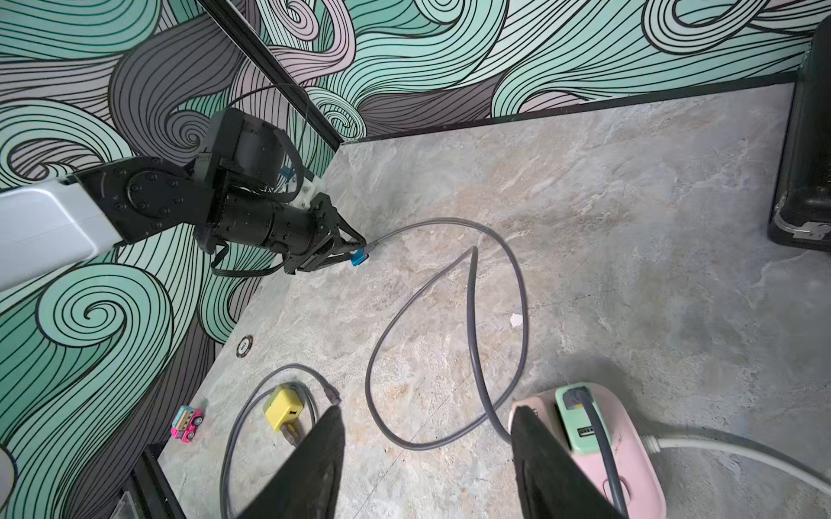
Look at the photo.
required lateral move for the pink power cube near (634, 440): Right.
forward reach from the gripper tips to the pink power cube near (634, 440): 78mm.
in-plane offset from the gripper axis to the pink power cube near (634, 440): Right 158mm, down 127mm.
